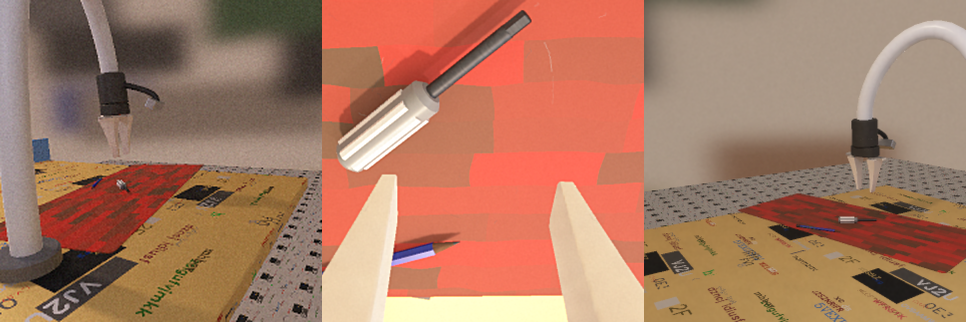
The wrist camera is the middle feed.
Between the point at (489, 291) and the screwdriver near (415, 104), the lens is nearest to the screwdriver near (415, 104).
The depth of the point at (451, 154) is 24.9 cm.
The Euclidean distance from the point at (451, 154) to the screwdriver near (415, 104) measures 4.3 cm.
